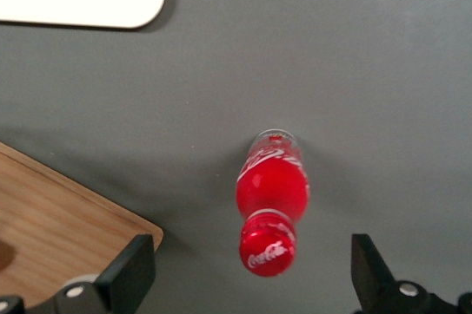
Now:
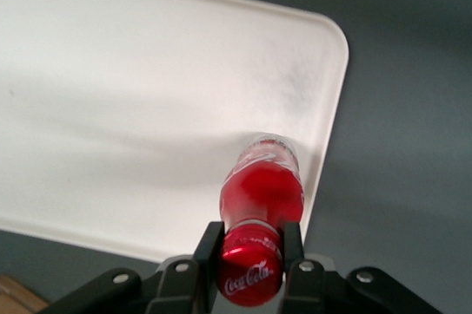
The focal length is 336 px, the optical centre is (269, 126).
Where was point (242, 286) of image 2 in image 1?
moved
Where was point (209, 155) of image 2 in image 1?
out of view
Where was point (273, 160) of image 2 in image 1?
moved
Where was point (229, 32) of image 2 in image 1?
out of view
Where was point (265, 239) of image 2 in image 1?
moved
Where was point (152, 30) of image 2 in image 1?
out of view
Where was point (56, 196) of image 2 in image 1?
out of view
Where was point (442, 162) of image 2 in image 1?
out of view
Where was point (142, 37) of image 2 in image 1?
out of view
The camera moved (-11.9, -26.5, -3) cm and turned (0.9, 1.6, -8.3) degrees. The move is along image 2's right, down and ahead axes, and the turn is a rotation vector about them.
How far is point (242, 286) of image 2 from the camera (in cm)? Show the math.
Same point in image 1: it moved, so can't triangulate
Depth by eye: about 12.1 cm
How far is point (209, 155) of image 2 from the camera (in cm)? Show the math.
Same point in image 1: out of view, so can't triangulate
Depth by eye: about 32.8 cm
